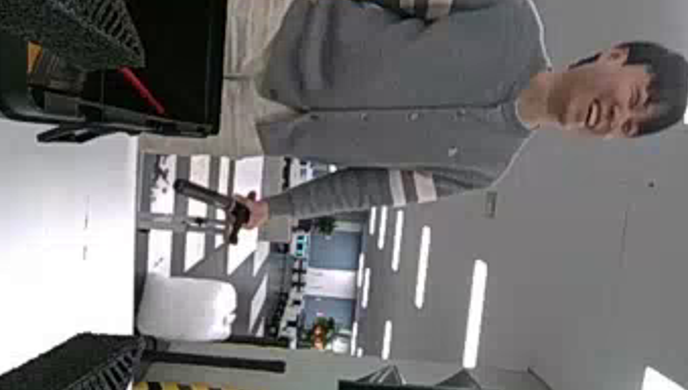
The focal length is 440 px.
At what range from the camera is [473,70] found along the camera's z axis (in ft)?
3.24

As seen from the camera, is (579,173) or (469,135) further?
(579,173)

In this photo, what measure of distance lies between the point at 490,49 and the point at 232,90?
58.8 cm

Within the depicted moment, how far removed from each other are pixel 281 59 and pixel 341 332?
36.548ft

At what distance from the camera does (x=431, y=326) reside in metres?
6.14

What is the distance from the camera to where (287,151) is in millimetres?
1086

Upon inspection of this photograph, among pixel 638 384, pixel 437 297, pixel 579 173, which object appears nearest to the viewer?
pixel 638 384

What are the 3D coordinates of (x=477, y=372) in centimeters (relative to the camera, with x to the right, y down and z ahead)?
(95.4, 127.7, 320.7)

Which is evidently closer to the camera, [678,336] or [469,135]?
[469,135]

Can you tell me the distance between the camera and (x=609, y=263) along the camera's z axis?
263.3 cm

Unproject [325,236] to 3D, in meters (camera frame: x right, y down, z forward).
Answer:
(-0.562, 1.231, 12.984)

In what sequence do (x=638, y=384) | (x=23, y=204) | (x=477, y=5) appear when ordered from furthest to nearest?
(x=638, y=384) → (x=477, y=5) → (x=23, y=204)

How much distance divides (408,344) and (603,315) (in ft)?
16.49

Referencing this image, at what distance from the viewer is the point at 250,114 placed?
1.05 meters

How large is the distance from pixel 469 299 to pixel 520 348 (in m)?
1.22

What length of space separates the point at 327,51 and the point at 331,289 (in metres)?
11.76

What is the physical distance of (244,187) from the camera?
1.57 meters

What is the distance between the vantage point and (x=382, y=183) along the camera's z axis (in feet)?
3.75

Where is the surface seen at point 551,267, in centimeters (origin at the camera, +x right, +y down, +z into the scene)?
(147.9, 52.0, 326.2)

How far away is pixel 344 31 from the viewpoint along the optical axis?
0.99 m

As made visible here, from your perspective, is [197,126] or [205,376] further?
[205,376]

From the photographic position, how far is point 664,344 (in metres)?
2.18

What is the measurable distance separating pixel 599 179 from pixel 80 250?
299.3 centimetres
